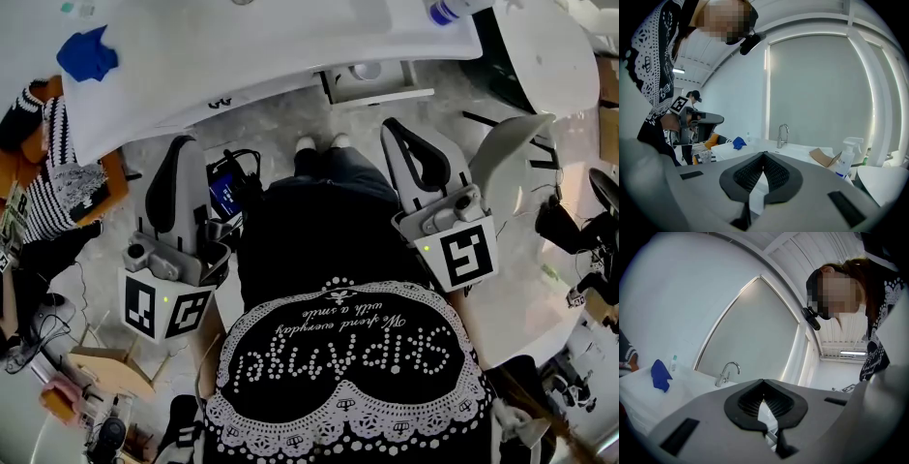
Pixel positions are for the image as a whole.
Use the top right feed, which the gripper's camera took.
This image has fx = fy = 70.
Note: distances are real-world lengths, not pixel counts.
distance from the spot at 717,137 to the spot at 716,66 - 223.5 centimeters
the spot at 720,68 camera depth - 165.7 centimeters
larger camera distance the spot at 769,72 or the spot at 717,137 - The spot at 717,137
distance from camera to the spot at 776,152 - 61.3 centimeters
